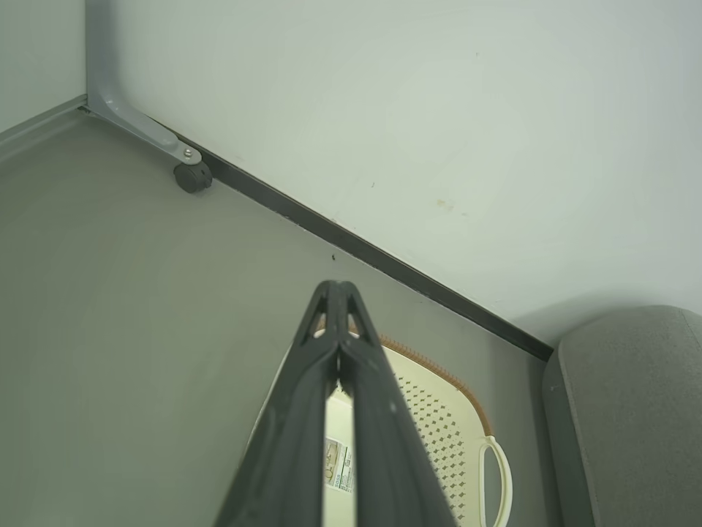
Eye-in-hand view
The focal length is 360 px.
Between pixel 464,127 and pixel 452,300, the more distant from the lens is pixel 452,300.
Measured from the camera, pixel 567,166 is 554 mm away.
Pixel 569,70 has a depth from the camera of 475 mm.
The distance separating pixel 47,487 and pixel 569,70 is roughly 785 mm.
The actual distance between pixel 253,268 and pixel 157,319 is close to 181 mm.
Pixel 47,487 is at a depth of 318 mm.
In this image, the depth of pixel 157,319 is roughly 475 mm.
